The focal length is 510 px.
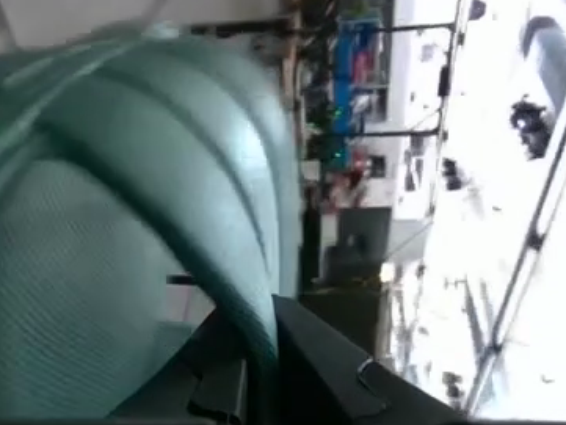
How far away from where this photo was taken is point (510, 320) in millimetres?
4079

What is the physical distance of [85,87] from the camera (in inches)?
3.55

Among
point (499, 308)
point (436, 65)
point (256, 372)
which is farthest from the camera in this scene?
point (436, 65)

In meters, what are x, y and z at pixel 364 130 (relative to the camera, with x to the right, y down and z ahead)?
(0.732, -0.749, 4.858)

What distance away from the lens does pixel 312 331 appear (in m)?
0.086

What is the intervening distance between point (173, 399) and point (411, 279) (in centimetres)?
530.2

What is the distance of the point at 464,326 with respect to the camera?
461.4 cm

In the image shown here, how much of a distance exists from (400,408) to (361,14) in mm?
5078

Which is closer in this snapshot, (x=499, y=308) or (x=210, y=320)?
(x=210, y=320)

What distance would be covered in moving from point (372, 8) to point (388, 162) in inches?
54.52

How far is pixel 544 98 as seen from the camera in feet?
13.330

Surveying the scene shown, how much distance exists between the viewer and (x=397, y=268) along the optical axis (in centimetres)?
520.0

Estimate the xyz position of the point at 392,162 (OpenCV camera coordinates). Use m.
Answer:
(0.999, -0.462, 4.912)

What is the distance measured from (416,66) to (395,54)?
8.44 inches

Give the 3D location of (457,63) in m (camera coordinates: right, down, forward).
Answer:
(1.508, -1.306, 4.729)

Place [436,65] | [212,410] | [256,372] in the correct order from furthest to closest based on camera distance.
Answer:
[436,65]
[256,372]
[212,410]

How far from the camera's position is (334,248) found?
4516mm

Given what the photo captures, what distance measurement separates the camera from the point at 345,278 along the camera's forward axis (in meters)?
4.621

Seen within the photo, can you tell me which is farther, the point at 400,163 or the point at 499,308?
the point at 400,163

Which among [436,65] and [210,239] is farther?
[436,65]

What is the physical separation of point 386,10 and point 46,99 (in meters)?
5.085

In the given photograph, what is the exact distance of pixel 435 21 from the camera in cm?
474.9

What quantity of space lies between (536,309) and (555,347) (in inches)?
11.19
